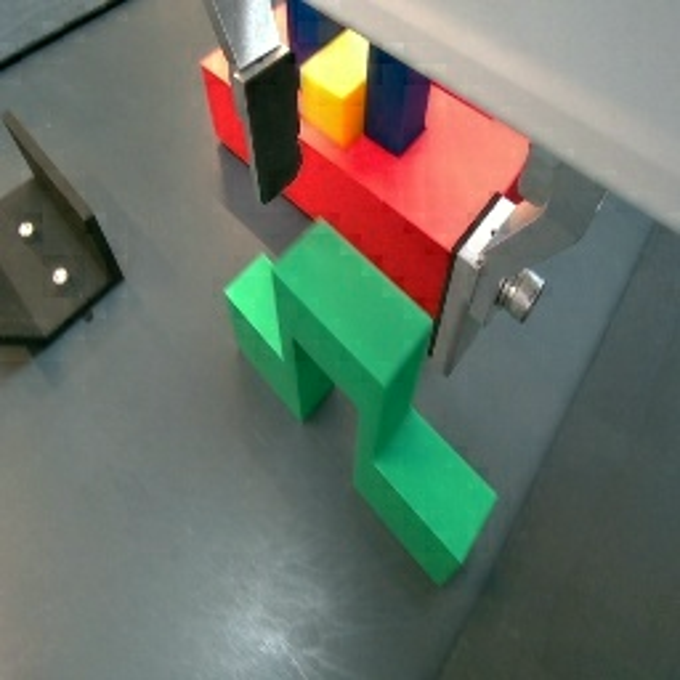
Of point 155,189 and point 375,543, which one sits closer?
point 375,543

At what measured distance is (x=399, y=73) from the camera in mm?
238

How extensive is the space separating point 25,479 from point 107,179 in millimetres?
192

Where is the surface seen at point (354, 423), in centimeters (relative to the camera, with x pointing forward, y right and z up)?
(25.1, 1.3, -3.8)

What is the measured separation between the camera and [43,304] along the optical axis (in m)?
0.281

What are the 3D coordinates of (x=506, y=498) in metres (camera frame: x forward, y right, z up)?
(0.233, 0.098, -0.067)

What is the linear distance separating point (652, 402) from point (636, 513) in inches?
2.14

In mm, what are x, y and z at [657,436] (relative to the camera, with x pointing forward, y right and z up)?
(197, 156, -35)

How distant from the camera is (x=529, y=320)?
28.2cm

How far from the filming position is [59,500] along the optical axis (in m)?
0.231

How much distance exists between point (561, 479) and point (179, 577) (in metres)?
0.204

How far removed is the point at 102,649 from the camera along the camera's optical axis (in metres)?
0.201

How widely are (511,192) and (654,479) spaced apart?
0.484 feet

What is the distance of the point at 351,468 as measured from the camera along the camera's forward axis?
0.786 ft

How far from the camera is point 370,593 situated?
0.695 ft

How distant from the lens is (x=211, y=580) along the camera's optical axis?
0.215 metres

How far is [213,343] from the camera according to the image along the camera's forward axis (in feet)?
0.900

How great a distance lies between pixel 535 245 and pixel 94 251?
28.7cm

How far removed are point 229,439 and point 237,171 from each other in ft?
0.590

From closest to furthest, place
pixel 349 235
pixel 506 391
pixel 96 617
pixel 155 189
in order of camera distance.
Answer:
1. pixel 96 617
2. pixel 506 391
3. pixel 349 235
4. pixel 155 189

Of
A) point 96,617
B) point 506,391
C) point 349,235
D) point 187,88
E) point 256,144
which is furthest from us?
point 187,88

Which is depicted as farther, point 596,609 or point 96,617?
point 96,617
